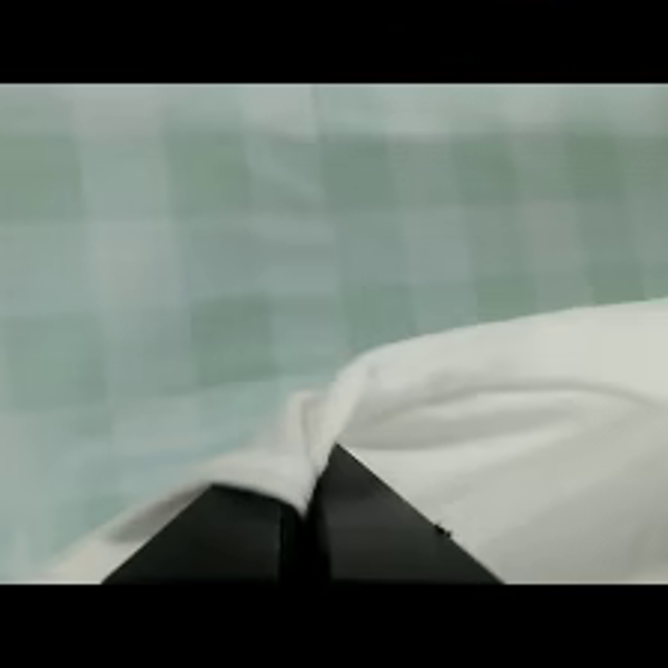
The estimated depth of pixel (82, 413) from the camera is 11.9 inches.
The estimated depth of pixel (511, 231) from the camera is 15.4 inches.
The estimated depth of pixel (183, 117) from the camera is 13.1 inches.
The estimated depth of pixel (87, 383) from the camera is 12.0 inches.
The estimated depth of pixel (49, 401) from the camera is 11.7 inches.
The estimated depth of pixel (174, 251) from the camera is 12.8 inches.
